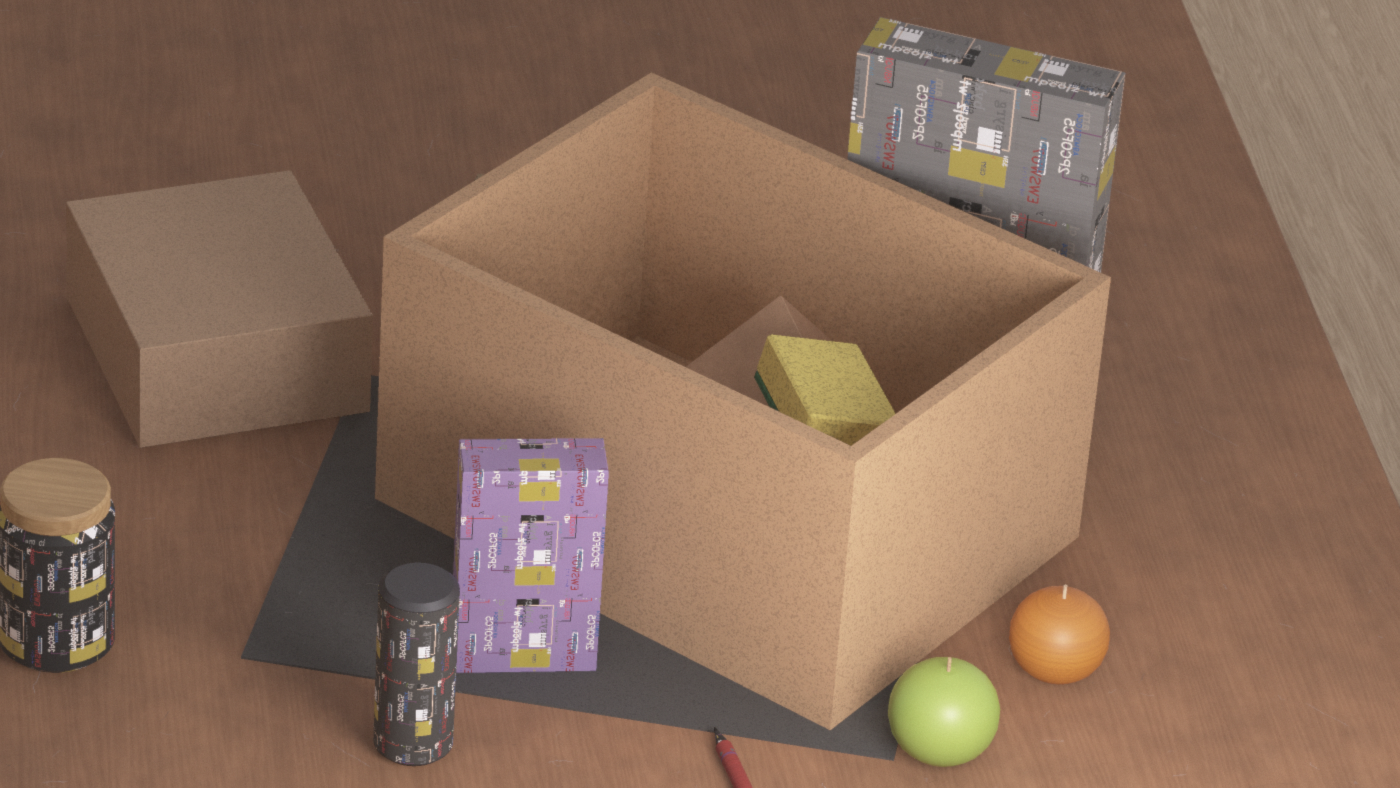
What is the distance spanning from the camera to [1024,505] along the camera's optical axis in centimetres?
370.7

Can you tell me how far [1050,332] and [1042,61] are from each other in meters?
0.225

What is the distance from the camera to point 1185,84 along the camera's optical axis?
4338 millimetres

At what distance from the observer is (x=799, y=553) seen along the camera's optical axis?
11.622 ft

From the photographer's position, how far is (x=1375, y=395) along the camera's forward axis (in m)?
5.414

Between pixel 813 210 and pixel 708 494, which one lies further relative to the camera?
pixel 813 210

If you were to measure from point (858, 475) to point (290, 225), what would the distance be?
618 mm

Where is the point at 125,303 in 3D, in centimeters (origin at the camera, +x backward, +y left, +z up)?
(-381.9, 41.0, 6.5)

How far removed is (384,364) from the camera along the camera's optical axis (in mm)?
3719

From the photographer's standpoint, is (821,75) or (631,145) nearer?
(631,145)

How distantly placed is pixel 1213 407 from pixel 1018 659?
389mm

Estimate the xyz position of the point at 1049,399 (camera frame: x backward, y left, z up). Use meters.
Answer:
(-3.674, -0.240, -0.004)

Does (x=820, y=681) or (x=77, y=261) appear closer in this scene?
(x=820, y=681)

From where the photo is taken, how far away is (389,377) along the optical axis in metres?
3.722

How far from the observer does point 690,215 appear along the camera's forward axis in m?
3.886

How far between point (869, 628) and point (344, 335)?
48.4 cm

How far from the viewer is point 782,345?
363.8 centimetres
